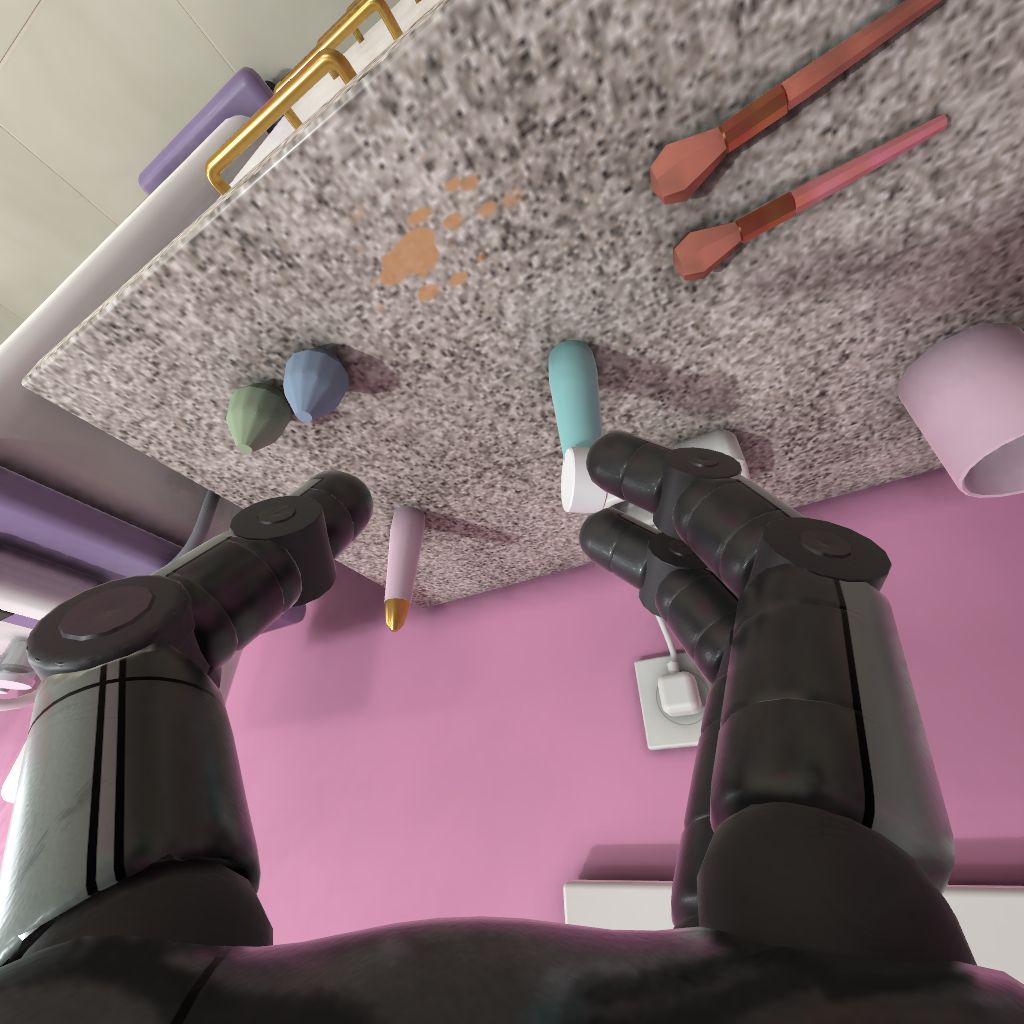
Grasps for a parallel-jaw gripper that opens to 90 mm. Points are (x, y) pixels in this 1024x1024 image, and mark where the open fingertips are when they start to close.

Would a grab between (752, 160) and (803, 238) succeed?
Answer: Yes

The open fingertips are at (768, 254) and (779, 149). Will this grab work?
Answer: Yes

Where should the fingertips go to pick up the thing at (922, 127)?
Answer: [[791, 226], [792, 160]]

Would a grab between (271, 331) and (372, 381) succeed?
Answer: No

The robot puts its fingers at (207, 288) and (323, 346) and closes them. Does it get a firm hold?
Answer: No

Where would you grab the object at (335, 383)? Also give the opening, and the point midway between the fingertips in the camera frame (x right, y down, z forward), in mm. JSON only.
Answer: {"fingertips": [[258, 354], [367, 406]], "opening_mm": 74, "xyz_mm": [-133, -88, 322]}

